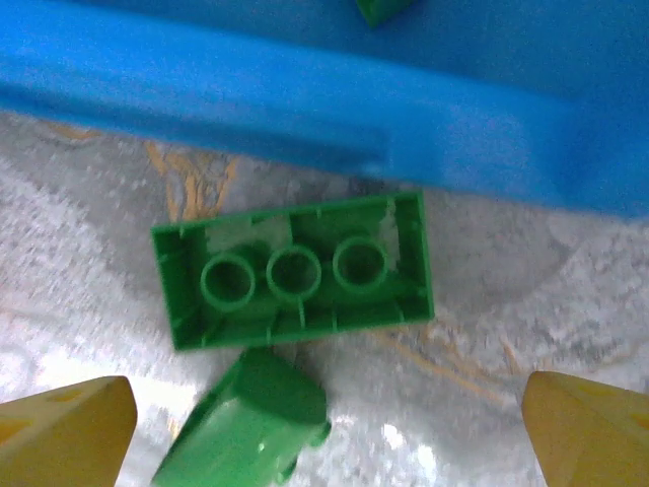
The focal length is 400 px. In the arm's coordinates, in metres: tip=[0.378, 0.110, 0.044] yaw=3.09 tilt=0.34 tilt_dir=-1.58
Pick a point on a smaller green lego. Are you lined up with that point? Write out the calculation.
Smaller green lego: pixel (248, 421)
Spot straight below the gripper: (331, 352)
Error right in the picture ≈ -0.019 m
Error up in the picture ≈ -0.005 m
Picture right, in the arm's axes = (cos(yaw), sin(yaw)) = (cos(3.09), sin(3.09)) = (-0.999, 0.052)
Picture up, in the arm's axes = (-sin(yaw), cos(yaw)) = (-0.052, -0.999)
Move = error right * picture right + error up * picture up = -0.019 * (-0.999, 0.052) + (-0.005) * (-0.052, -0.999) = (0.019, 0.004) m
Goal = tip + move = (0.378, 0.110) + (0.019, 0.004) = (0.397, 0.114) m
Distance to move = sqrt(0.019^2 + 0.004^2) = 0.019 m
Lined up (within 0.02 m)? 0.019 < 0.02, so yes
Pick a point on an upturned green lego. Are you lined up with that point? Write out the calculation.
Upturned green lego: pixel (294, 269)
Spot straight below the gripper: (331, 352)
Error right in the picture ≈ -0.009 m
Error up in the picture ≈ 0.028 m
Picture right, in the arm's axes = (cos(yaw), sin(yaw)) = (cos(3.09), sin(3.09)) = (-0.999, 0.052)
Picture up, in the arm's axes = (-sin(yaw), cos(yaw)) = (-0.052, -0.999)
Move = error right * picture right + error up * picture up = -0.009 * (-0.999, 0.052) + 0.028 * (-0.052, -0.999) = (0.008, -0.028) m
Goal = tip + move = (0.378, 0.110) + (0.008, -0.028) = (0.386, 0.082) m
Distance to move = sqrt(0.008^2 + (-0.028)^2) = 0.029 m
Lined up (within 0.02 m)? 0.029 >= 0.02, so no
